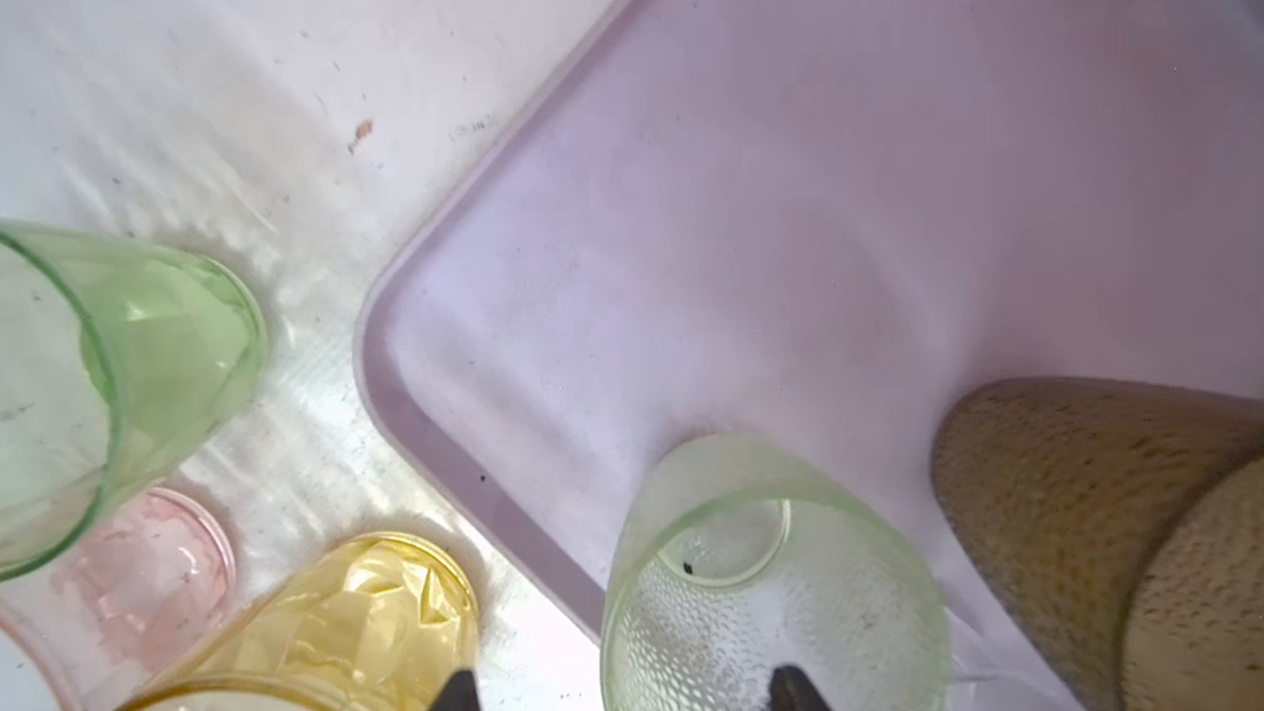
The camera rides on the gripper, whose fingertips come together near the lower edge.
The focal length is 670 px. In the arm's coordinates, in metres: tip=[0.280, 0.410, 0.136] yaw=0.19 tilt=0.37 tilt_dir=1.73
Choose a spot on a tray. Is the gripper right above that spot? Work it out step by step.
Tray: at (938, 94)
Going straight down, the gripper lands at: (620, 461)
Gap right in the picture ≈ 0.094 m
Gap up in the picture ≈ 0.107 m
Picture right, in the arm's axes = (cos(yaw), sin(yaw)) = (cos(0.19), sin(0.19)) = (0.982, 0.189)
Picture up, in the arm's axes = (-sin(yaw), cos(yaw)) = (-0.189, 0.982)
Move = gap right · picture right + gap up · picture up = 0.094 · (0.982, 0.189) + 0.107 · (-0.189, 0.982) = (0.072, 0.123) m
New position = tip + move = (0.280, 0.410) + (0.072, 0.123) = (0.352, 0.533) m
Distance to move = √(0.072² + 0.123²) = 0.143 m
Lined up (within 0.02 m)? 0.143 ≥ 0.02, so no
